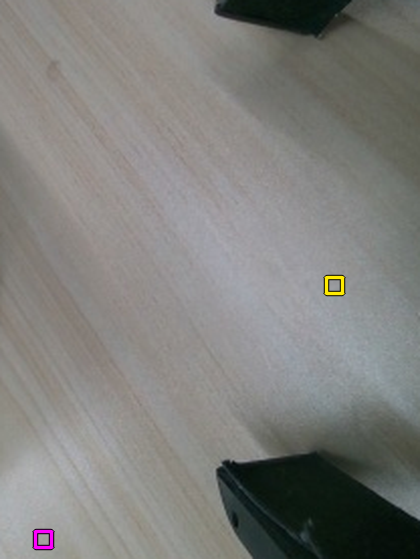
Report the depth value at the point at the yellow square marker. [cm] 9.7cm.
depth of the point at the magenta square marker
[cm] 13.0cm.
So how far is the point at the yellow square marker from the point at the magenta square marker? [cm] 11.6cm.
